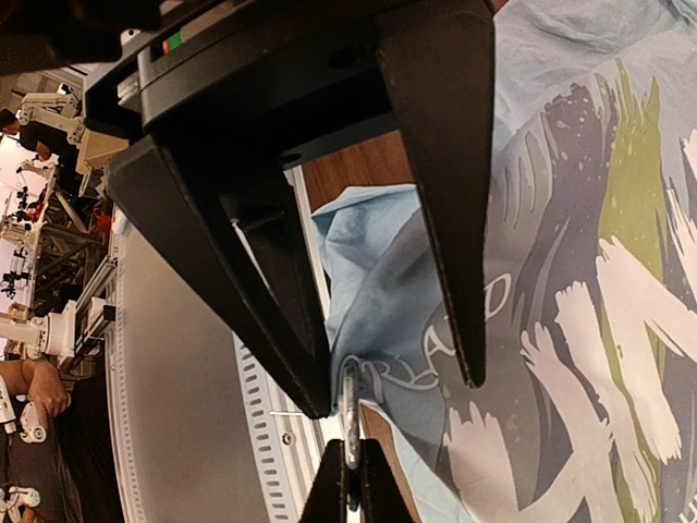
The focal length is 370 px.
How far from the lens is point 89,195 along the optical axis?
0.707m

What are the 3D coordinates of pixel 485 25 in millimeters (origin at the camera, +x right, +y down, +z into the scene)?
(21, -38, 49)

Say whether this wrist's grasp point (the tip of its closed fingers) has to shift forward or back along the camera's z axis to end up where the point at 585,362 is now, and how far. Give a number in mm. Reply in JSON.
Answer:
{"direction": "forward", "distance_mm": 61}

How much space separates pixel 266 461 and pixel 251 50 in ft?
1.067

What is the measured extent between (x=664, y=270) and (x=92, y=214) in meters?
3.840

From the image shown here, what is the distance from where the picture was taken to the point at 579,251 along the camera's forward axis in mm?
172

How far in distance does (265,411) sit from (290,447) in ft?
0.137

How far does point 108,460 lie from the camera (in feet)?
1.883

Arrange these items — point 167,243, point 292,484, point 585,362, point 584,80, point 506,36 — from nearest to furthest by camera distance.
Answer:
point 167,243 < point 585,362 < point 584,80 < point 506,36 < point 292,484

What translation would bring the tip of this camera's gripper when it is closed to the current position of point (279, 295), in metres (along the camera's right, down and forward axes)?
(-0.023, -0.044, 0.013)

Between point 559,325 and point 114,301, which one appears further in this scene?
point 114,301

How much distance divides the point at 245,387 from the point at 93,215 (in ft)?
11.534

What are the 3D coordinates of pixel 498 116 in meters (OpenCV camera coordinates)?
(0.101, -0.100, 0.232)

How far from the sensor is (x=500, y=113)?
0.232 m

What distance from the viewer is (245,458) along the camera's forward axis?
307 millimetres

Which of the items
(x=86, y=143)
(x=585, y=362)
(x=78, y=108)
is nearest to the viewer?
(x=585, y=362)

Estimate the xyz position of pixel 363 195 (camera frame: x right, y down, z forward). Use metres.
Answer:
(0.007, -0.047, 0.272)

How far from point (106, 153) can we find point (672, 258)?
2.609 feet

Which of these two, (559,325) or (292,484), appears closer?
(559,325)

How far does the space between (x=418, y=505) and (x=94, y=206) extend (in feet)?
12.103

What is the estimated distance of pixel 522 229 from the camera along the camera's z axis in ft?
0.656

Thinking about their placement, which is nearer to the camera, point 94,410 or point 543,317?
point 543,317

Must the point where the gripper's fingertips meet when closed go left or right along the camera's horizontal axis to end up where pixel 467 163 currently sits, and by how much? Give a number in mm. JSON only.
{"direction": "right", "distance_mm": 18}

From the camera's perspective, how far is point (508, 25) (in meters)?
0.233

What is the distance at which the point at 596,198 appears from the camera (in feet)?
0.568

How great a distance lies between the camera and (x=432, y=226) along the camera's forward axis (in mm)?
65

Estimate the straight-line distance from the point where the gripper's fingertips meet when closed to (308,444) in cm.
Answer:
20.4
